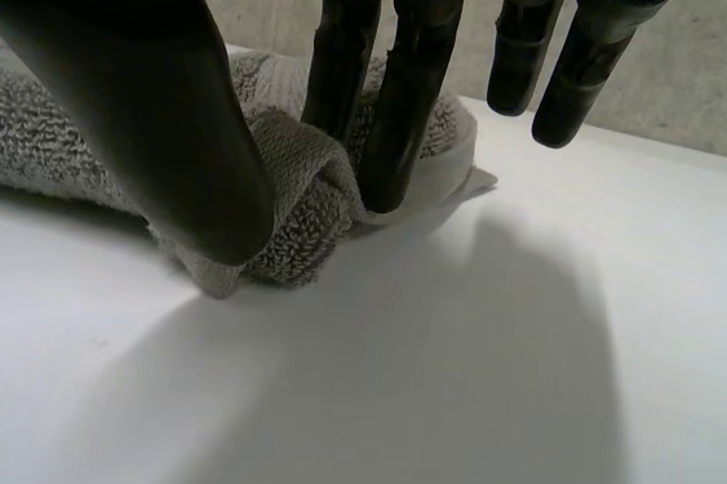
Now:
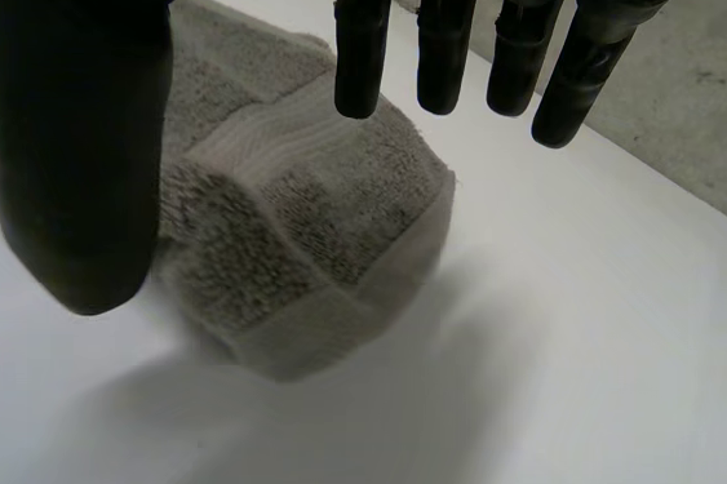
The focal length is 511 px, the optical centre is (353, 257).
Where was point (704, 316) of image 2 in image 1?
out of view
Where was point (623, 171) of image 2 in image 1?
[588, 137]
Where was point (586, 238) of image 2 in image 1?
[633, 207]
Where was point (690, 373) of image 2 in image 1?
out of view
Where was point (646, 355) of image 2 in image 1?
out of view
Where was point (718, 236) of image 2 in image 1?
[706, 167]
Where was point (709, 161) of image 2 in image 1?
[653, 103]
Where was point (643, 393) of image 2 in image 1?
out of view
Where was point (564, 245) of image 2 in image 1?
[626, 222]
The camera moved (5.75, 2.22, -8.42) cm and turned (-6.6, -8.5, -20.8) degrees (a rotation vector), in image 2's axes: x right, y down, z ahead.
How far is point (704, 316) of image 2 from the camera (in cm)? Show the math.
Same point in image 1: out of view, so can't triangulate
Depth by eye ≈ 36.7 cm
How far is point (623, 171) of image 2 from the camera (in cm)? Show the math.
Same point in image 1: (588, 137)
Lens distortion: small
Corrected for the turn = (588, 137) rotated by (6.6, 8.5, 20.8) degrees = (737, 178)
Parallax in x = 737 − 623 = 114 px
Pixels from centre = 737 − 353 = 384 px
Depth = (focal length × move right − pixels from centre × move ahead) / parallax = (511 × 5.75 − 384 × (-8.42)) / 114 = (2938.25 − (-3233.28)) / 114 = 6171.53 / 114 = 54.1 cm
